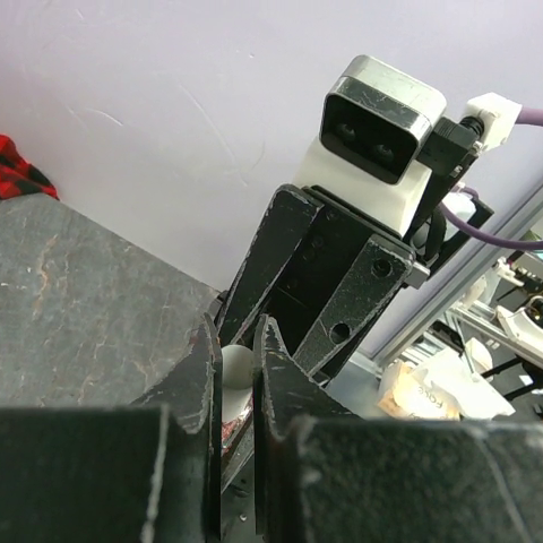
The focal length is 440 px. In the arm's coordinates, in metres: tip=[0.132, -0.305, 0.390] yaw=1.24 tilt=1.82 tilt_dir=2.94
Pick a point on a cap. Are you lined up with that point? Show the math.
Cap: pixel (238, 367)
Spot straight below the gripper: (236, 336)
Offset right in the picture: about 0.001 m
Offset up in the picture: about -0.012 m
Picture right, in the arm's axes = (cos(yaw), sin(yaw)) = (cos(1.24), sin(1.24)) = (0.325, 0.946)
Picture up, in the arm's axes = (-sin(yaw), cos(yaw)) = (-0.946, 0.325)
Move = offset right * picture right + offset up * picture up = 0.001 * (0.325, 0.946) + (-0.012) * (-0.946, 0.325) = (0.012, -0.003) m
Goal = tip + move = (0.132, -0.305) + (0.012, -0.003) = (0.144, -0.308) m
Distance to move = sqrt(0.012^2 + (-0.003)^2) = 0.012 m
Lined up (within 0.02 m)? 0.012 < 0.02, so yes
